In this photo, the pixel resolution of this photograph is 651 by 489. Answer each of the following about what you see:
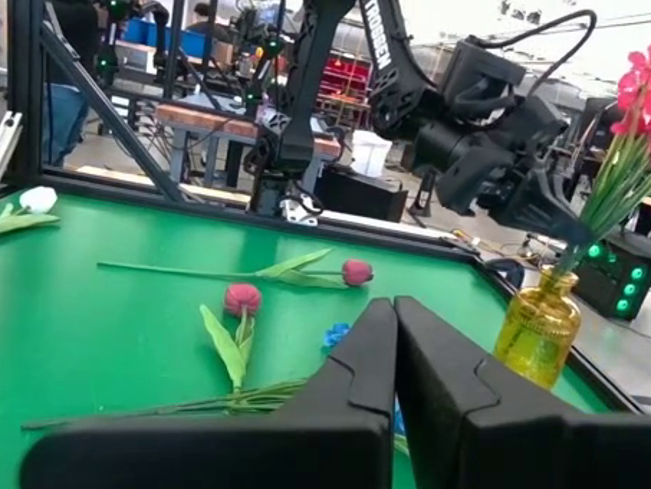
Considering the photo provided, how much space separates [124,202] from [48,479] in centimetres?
75.4

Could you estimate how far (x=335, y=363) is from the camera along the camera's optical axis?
0.238ft

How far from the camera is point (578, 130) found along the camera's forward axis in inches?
142.68

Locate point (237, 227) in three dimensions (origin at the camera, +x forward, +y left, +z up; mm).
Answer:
(729, 136, 26)

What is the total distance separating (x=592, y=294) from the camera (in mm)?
3199

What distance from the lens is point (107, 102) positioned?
0.684m

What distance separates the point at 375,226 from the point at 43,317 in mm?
562

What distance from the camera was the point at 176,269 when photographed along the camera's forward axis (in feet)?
1.804

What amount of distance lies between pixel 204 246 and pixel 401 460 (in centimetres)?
40.0

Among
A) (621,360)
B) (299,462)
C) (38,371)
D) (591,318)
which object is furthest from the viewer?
(591,318)

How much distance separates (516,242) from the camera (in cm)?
397.3

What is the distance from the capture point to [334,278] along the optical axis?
627 millimetres

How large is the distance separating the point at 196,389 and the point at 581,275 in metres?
3.552

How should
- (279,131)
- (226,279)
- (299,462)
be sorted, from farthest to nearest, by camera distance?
1. (279,131)
2. (226,279)
3. (299,462)

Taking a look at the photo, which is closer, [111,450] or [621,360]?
[111,450]

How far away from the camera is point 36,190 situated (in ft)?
2.061

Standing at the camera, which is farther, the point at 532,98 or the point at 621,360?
the point at 621,360

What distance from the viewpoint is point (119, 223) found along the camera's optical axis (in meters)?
0.650

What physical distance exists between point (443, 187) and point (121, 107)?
1.952m

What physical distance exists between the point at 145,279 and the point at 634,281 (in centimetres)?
331.7

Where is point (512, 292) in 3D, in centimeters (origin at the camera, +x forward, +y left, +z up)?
(68.0, -27.8, -7.1)

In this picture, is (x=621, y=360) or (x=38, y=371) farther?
(x=621, y=360)

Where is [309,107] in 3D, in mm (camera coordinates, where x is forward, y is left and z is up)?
(694, 23, 205)
